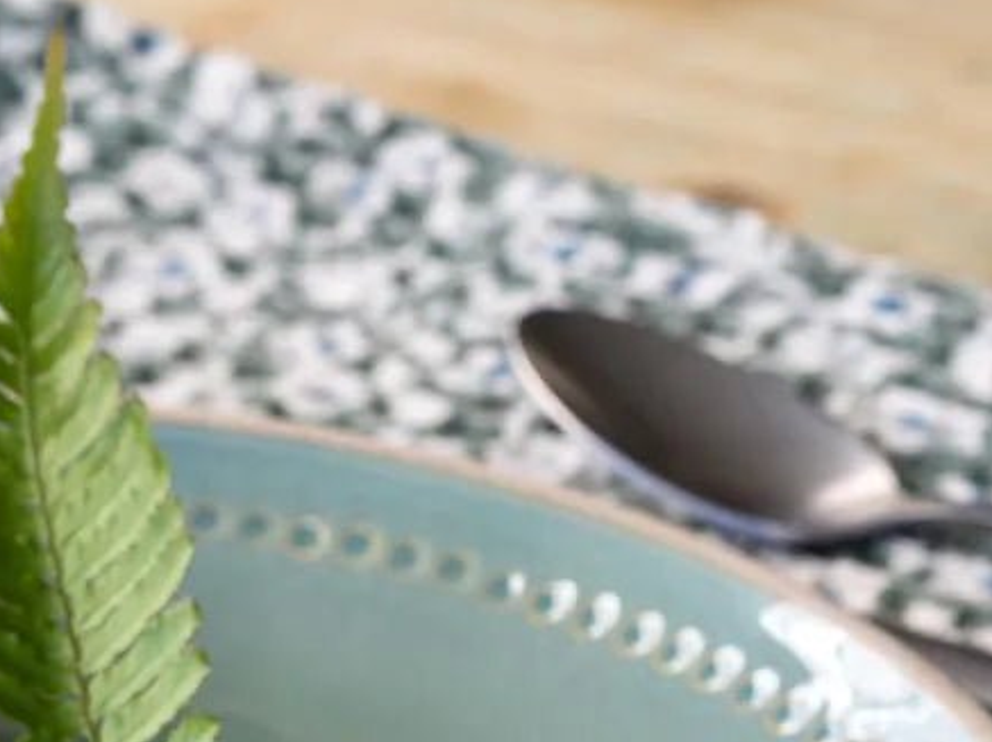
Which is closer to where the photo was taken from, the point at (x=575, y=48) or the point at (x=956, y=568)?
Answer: the point at (x=956, y=568)
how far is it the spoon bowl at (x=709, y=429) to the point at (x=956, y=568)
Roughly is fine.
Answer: 4 centimeters
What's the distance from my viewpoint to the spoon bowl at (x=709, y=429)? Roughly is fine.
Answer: 78 centimeters
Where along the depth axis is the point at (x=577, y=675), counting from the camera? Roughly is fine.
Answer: 70 centimeters
